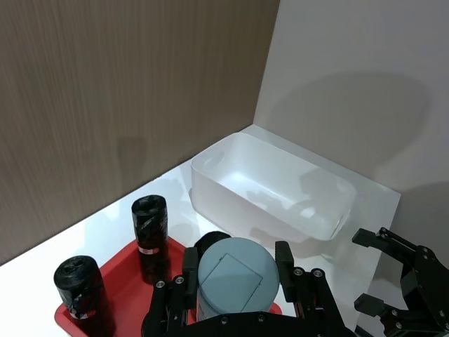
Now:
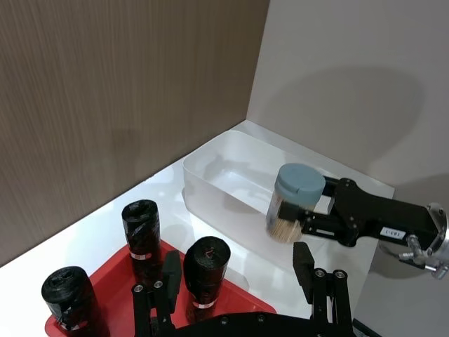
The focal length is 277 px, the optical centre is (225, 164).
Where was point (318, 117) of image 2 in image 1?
[325, 122]
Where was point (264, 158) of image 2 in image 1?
[270, 160]
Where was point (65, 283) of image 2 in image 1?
[76, 271]
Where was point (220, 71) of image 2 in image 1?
[229, 75]
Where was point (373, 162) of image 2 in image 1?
[379, 167]
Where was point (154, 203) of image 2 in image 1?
[163, 198]
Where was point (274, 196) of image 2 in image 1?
moved
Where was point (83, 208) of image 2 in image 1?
[93, 205]
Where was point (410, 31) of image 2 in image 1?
[416, 37]
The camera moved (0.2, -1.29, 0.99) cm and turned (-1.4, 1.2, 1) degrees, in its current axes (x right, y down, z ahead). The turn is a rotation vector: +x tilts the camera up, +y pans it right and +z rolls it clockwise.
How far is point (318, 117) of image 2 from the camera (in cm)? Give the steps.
Same point in image 1: (325, 122)
Lens distortion: small
Without the rotation = (325, 122) rotated by (1.4, -1.2, -1) degrees = (318, 114)
Disparity in y = 114 - 117 = -3 px, too small to triangulate
Depth ≈ 79.9 cm
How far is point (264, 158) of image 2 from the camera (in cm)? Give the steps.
Same point in image 1: (270, 160)
Lens distortion: small
Without the rotation = (270, 160) rotated by (1.4, -1.2, -1) degrees = (264, 153)
Disparity in y = 153 - 158 = -5 px, too small to triangulate
Depth ≈ 64.7 cm
